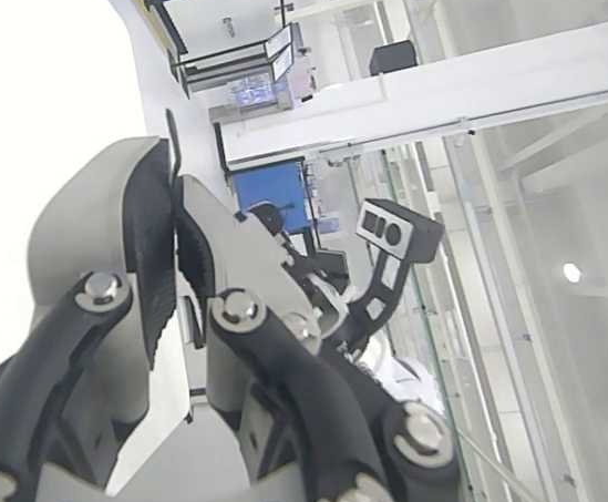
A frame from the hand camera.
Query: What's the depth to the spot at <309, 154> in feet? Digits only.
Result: 11.3
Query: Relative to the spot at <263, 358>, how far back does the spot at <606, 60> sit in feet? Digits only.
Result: 9.1
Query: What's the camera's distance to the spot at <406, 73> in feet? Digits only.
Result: 10.0
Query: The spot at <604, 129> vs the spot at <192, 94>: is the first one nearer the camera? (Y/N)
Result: N
